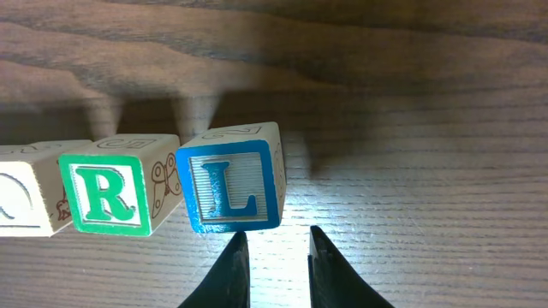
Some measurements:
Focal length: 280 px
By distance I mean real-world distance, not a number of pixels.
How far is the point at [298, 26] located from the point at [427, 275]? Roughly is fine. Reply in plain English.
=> The real-world distance between the point at [298, 26] and the point at [427, 275] is approximately 118 mm.
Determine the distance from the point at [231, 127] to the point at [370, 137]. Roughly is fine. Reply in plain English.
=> The point at [231, 127] and the point at [370, 137] are 54 mm apart.
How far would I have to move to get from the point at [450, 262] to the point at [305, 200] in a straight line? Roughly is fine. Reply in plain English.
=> The actual distance between the point at [450, 262] and the point at [305, 200] is close to 68 mm.
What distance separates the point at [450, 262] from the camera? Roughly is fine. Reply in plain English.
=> The estimated depth of the point at [450, 262] from the camera is 118 mm.
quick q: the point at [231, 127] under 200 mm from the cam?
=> Yes
